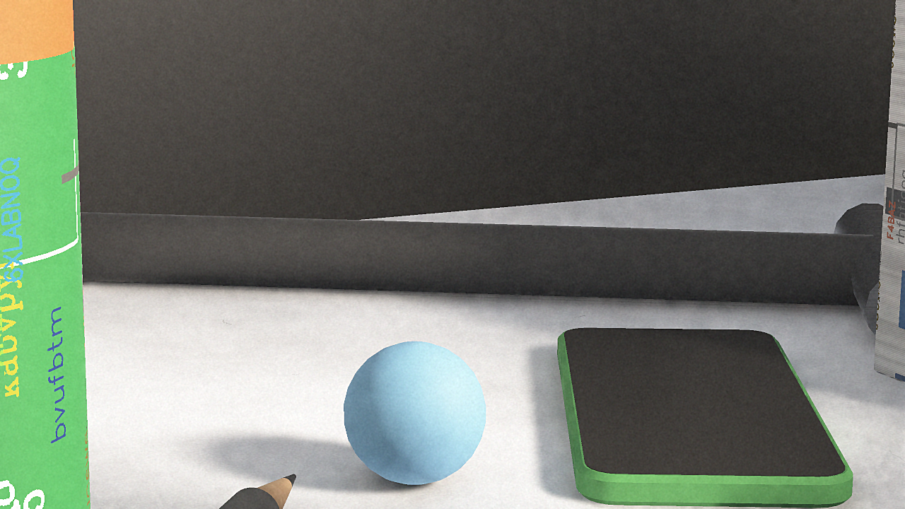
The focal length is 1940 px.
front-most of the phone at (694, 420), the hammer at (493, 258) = the phone
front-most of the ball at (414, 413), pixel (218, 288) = the ball at (414, 413)
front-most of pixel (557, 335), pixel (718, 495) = pixel (718, 495)
